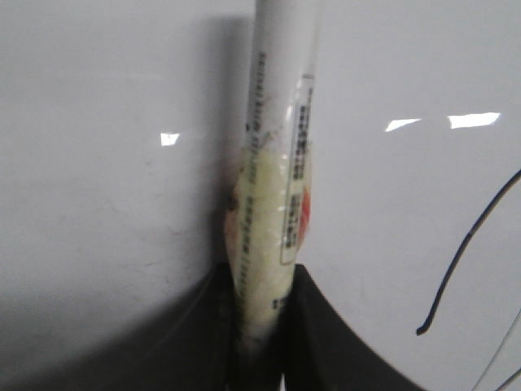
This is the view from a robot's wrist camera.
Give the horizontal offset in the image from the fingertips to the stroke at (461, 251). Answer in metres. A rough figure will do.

right 0.07 metres

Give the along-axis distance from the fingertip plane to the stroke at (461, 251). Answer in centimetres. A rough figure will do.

2 centimetres

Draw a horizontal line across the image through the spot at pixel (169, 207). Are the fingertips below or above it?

below

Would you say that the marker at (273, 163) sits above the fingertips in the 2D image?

yes

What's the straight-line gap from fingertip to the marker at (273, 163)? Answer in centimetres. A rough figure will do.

5 centimetres

